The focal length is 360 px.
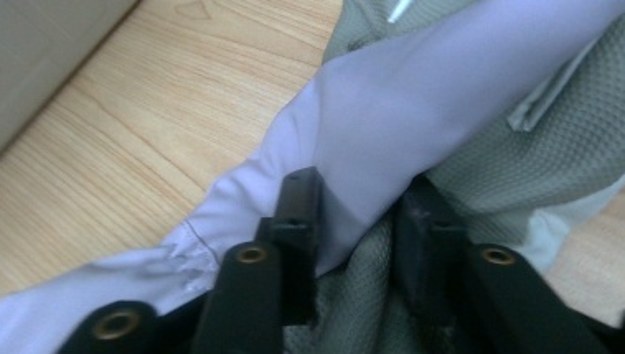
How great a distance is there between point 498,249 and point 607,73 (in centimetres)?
4.2

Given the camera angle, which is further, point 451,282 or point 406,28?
point 406,28

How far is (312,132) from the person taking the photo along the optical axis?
105 millimetres

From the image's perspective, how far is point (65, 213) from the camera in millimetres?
142

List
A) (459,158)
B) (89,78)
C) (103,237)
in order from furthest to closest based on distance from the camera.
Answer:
(89,78), (103,237), (459,158)

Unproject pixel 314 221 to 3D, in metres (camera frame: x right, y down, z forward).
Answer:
(0.000, 0.009, 0.075)

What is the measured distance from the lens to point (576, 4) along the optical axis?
0.205ft

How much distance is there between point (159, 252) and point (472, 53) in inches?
3.95

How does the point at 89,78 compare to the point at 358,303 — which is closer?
the point at 358,303

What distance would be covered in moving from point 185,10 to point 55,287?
0.133 m

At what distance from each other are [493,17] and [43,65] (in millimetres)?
172

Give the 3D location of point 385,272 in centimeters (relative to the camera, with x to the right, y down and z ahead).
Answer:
(1.8, 2.3, 8.7)

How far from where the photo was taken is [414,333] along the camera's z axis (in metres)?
0.086

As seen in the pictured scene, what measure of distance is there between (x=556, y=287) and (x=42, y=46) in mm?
208

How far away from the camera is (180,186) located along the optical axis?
0.454 ft

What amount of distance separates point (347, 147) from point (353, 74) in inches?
0.77

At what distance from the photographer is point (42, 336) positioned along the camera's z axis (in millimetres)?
96

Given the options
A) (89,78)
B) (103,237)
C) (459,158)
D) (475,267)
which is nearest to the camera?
(475,267)

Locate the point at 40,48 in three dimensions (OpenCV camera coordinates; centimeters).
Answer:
(-11.2, -5.3, 14.9)

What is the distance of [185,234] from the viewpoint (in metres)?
0.112

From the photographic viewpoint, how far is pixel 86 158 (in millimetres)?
150

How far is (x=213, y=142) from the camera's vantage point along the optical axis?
0.472 ft

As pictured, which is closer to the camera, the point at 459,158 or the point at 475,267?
the point at 475,267
